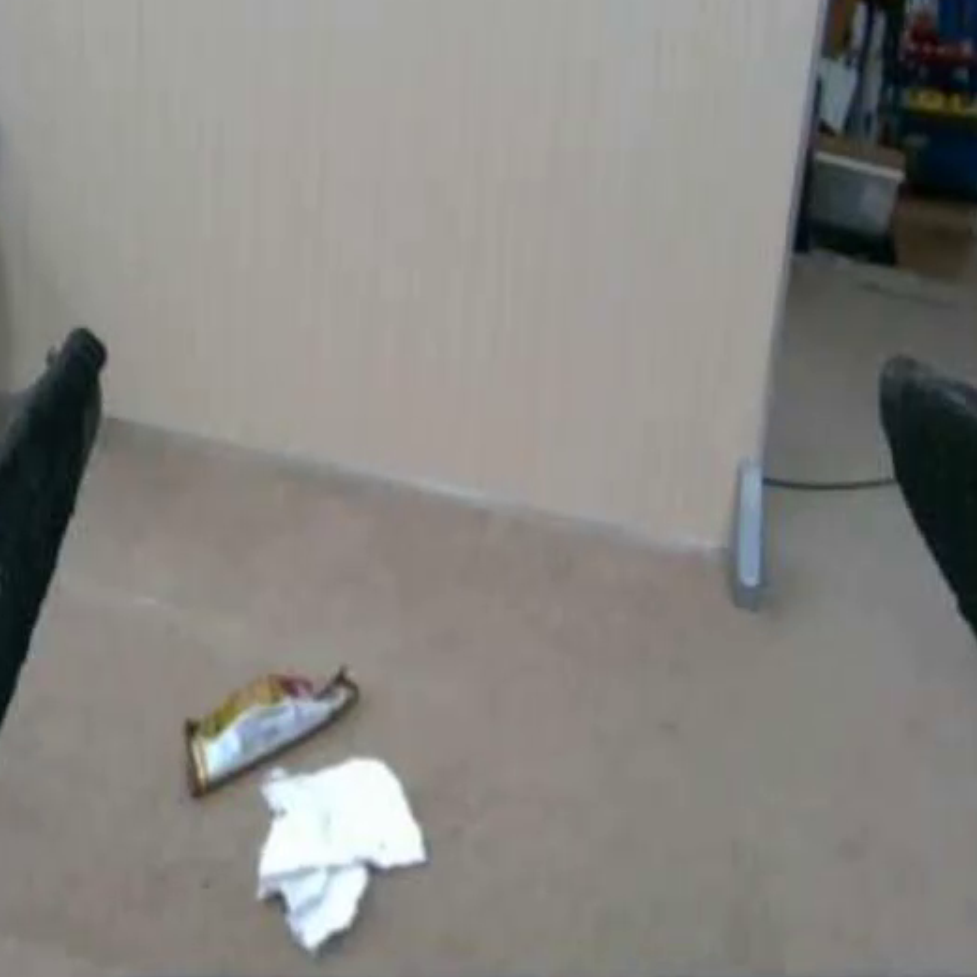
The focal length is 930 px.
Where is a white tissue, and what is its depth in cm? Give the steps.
Position in the image: (342, 822)
Opposite edges: (258, 894), (394, 777)
Size in pixels = √((394 - 258)² + (894 - 777)²) = 179 px
Actual size ≈ 15.6 cm
Depth = focal length · actual size / size in pixels = 930 · 15.6 / 179 = 81.1 cm
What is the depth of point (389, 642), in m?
1.032
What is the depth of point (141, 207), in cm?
139.4
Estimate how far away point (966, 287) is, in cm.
357.5
